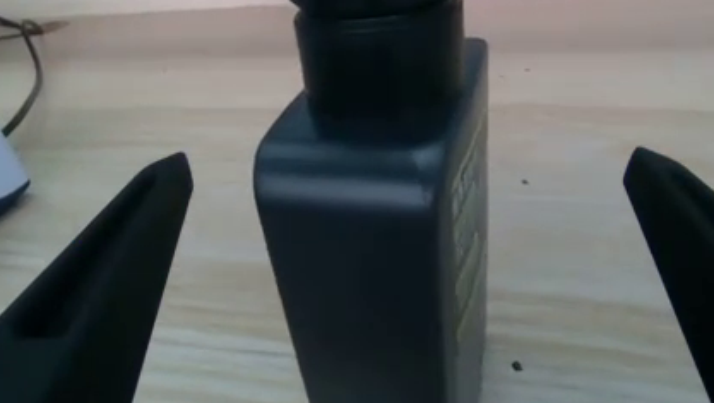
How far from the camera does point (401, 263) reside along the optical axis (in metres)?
0.094

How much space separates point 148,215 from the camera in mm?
102

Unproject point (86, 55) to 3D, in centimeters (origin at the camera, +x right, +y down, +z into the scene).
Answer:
(-23.2, -12.5, 48.6)

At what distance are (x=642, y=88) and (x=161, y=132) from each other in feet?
0.911

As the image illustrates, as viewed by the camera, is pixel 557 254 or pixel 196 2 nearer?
pixel 557 254

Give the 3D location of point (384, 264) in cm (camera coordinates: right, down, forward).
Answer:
(0.5, 1.1, 9.5)

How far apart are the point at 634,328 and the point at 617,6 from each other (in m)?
0.299

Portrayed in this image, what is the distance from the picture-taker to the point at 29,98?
0.402m

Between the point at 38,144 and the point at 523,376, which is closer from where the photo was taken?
the point at 523,376

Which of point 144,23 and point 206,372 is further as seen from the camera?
point 144,23

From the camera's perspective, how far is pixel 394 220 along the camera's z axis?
88 millimetres

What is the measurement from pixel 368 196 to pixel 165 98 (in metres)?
0.331

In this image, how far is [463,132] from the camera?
3.72 inches

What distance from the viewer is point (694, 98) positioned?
0.932 feet

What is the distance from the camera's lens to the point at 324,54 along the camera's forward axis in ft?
0.296

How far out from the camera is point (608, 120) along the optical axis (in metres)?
0.279

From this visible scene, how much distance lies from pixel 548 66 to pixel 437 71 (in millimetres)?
273
